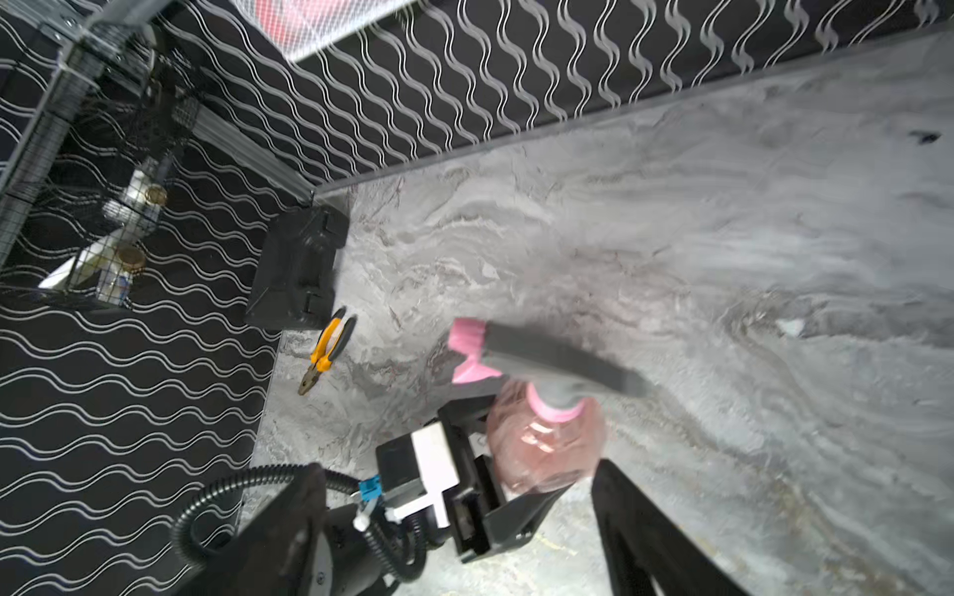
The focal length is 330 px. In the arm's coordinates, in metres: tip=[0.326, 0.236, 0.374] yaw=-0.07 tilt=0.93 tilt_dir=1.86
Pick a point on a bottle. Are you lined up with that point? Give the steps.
Bottle: at (544, 425)
Where the gripper would land if it went straight down: (561, 456)
Offset right in the image ≈ -0.006 m
Offset up in the image ≈ 0.019 m
Image right, in the arm's axes = (cos(yaw), sin(yaw)) = (cos(-0.07), sin(-0.07)) = (0.998, -0.070)
Image up, in the arm's axes = (-sin(yaw), cos(yaw)) = (0.070, 0.998)
Move = offset right × image right + offset up × image up = -0.006 × (0.998, -0.070) + 0.019 × (0.070, 0.998) = (-0.005, 0.019) m
Target = tip + move = (0.326, 0.236) + (-0.005, 0.019) = (0.321, 0.255) m
Distance to move = √((-0.005)² + 0.019²) = 0.01965 m
Lined up (within 0.02 m)? 0.01965 < 0.02, so yes
